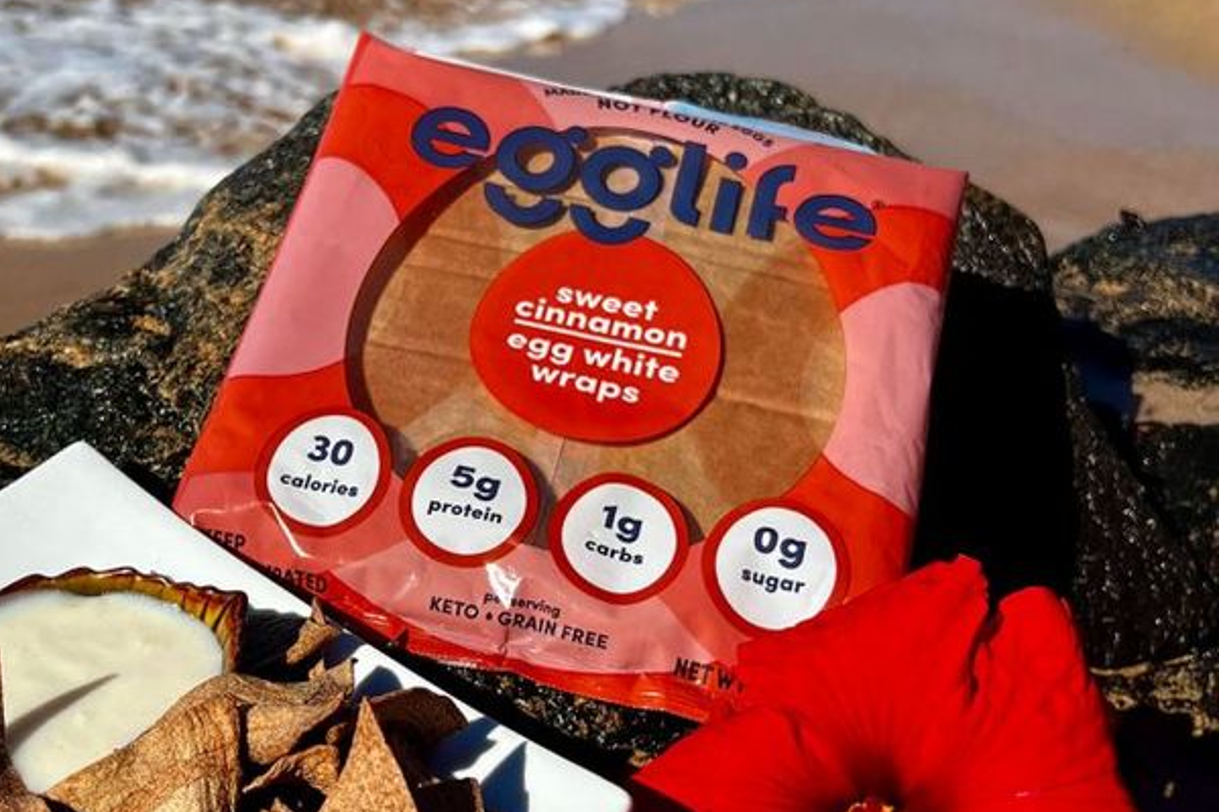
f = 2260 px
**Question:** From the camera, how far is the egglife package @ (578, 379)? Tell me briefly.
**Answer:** Around 60.9 cm.

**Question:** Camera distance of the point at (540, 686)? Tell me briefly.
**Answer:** Estimated at 59.7 cm.

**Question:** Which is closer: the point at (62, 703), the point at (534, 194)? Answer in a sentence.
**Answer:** The point at (62, 703) sits closer.

